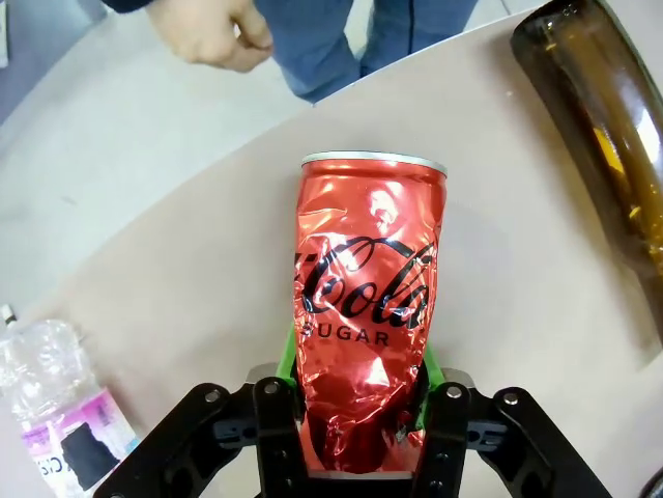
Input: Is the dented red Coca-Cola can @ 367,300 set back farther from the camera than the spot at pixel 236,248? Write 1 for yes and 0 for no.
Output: 0
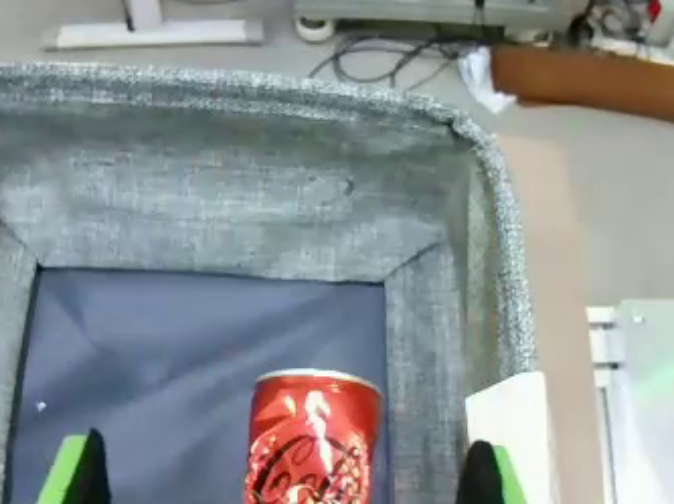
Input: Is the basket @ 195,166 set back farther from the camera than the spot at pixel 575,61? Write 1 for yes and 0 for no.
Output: 0
